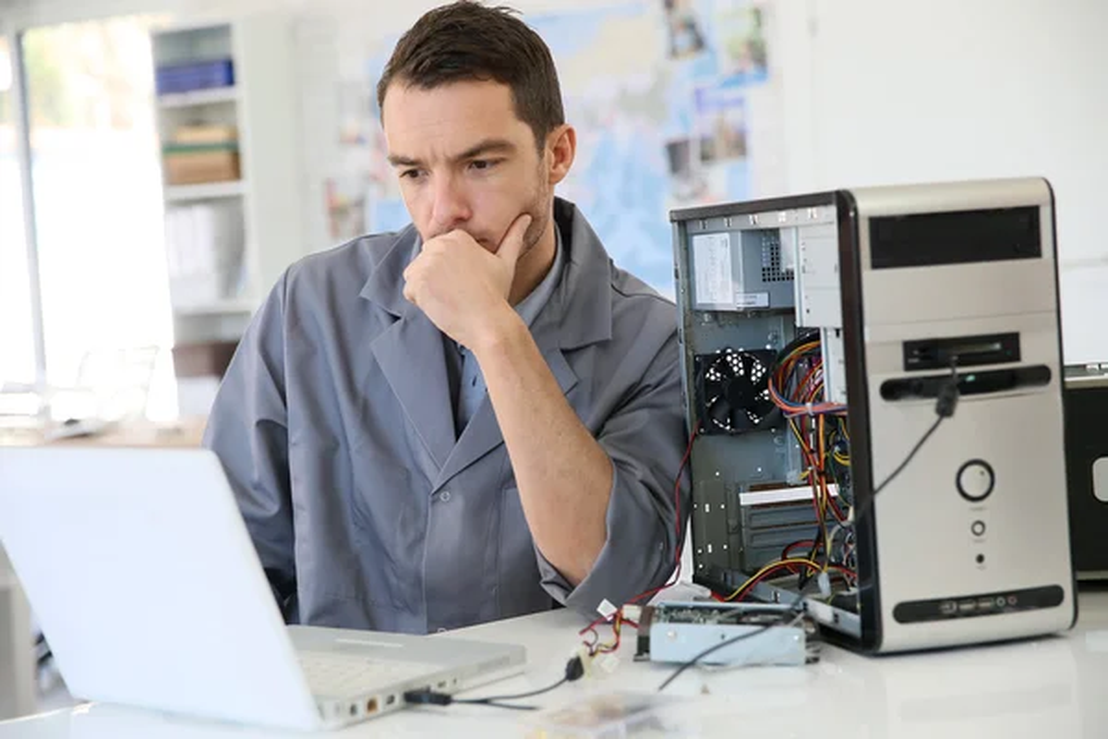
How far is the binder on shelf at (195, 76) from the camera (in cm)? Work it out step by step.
Edges: (155, 81), (234, 71)
Physical size ≈ 26.4 cm
Size in pixels = √((234 - 155)² + (81 - 71)²) = 80 px
Focal length ≈ 2360 px
Distance from the camera = focal length · physical size / size in pixels = 2360 · 26.4 / 80 = 778.8 cm
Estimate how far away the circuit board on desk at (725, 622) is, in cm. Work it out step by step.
Edges: (638, 632), (809, 636)
Physical size ≈ 15.7 cm
Size in pixels = √((809 - 638)² + (636 - 632)²) = 171 px
Distance from the camera = focal length · physical size / size in pixels = 2360 · 15.7 / 171 = 216.7 cm
